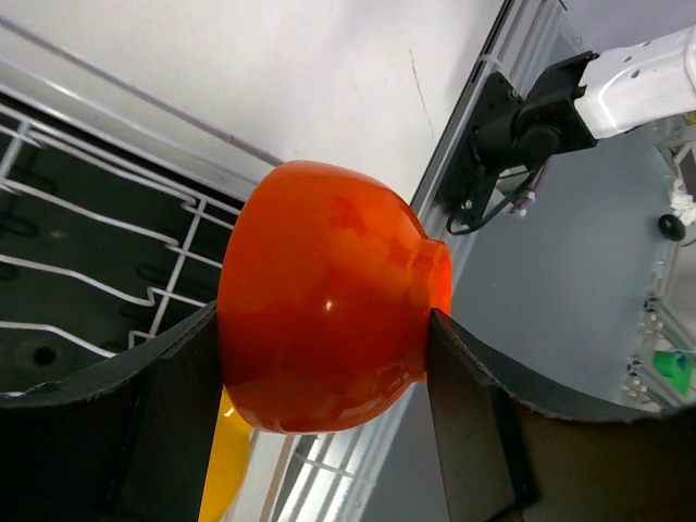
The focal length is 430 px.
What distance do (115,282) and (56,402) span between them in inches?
10.57

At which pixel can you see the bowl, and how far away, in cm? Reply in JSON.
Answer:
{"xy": [326, 315], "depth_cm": 12.7}

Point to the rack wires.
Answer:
(181, 252)

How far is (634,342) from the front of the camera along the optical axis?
2.349ft

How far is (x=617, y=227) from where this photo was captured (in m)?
0.690

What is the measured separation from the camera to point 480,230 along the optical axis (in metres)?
0.523

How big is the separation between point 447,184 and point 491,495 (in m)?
0.436

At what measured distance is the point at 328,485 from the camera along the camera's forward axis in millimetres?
414

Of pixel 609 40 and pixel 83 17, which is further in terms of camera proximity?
pixel 609 40

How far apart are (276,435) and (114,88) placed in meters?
0.318

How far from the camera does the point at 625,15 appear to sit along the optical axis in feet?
1.960

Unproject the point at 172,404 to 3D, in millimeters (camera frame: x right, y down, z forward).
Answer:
(-39, 32, 95)

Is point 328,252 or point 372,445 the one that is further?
point 372,445

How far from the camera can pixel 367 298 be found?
13.0cm

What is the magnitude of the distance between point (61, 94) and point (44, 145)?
56 mm

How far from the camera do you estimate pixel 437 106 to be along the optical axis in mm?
493

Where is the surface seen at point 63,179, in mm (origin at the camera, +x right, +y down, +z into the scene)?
(-190, -56, 283)

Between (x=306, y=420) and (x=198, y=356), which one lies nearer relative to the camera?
(x=198, y=356)

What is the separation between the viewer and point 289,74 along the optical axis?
39.8 cm
